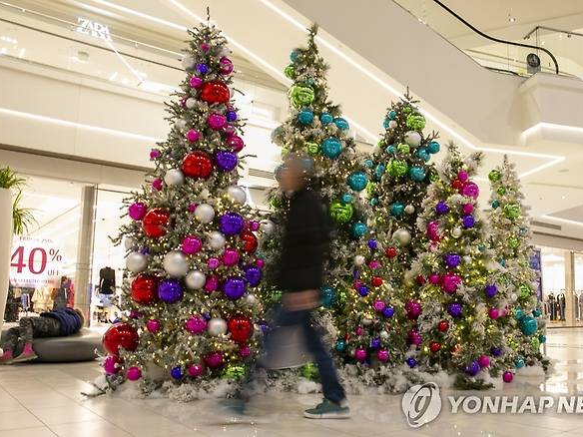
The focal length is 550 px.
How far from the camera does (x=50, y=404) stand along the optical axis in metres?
4.00

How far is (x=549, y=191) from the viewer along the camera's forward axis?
1525cm

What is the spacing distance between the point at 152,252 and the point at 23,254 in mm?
8116

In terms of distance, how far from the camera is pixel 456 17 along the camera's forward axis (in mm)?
10310

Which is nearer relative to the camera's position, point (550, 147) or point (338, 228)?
point (338, 228)

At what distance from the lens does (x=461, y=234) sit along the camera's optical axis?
5258 millimetres

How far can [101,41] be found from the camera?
1087 cm

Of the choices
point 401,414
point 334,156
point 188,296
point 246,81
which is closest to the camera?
point 401,414

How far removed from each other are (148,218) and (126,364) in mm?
1215

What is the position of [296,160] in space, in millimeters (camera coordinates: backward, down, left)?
(-3612, -383, -36)

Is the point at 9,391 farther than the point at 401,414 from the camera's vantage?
Yes

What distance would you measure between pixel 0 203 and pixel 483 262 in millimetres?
5691

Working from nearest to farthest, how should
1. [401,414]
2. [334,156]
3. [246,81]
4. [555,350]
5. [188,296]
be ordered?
1. [401,414]
2. [188,296]
3. [334,156]
4. [555,350]
5. [246,81]

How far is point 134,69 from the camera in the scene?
440 inches

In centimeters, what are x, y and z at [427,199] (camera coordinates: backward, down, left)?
(-552, -20, -137)

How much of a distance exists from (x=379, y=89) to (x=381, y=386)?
5.82 meters

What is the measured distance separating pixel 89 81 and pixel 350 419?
357 inches

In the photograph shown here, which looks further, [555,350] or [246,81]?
[246,81]

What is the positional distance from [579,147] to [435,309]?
779cm

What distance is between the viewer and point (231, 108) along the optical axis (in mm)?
5123

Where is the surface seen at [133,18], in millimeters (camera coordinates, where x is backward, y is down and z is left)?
(-12744, -4590, 3626)

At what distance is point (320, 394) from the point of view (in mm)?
4597

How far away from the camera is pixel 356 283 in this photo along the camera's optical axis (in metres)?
5.20
